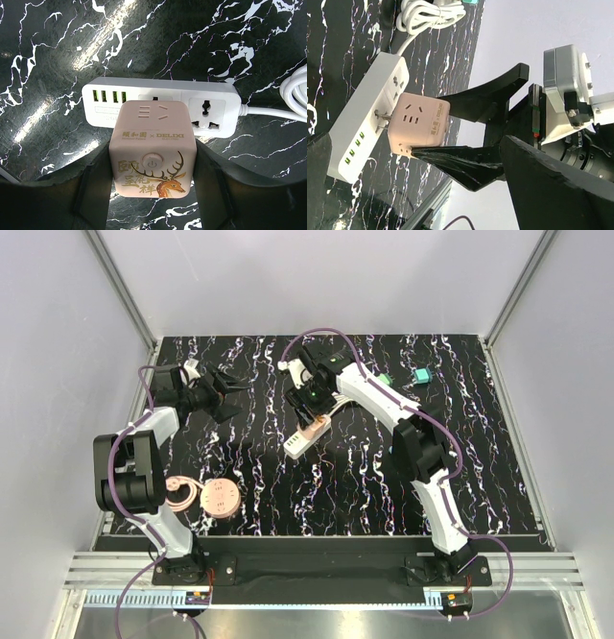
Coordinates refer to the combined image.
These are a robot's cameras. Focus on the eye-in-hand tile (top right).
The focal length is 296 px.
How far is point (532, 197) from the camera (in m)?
0.11
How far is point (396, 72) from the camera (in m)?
0.36
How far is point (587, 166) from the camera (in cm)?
27.8
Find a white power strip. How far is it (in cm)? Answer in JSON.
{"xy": [369, 107], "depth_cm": 32.3}
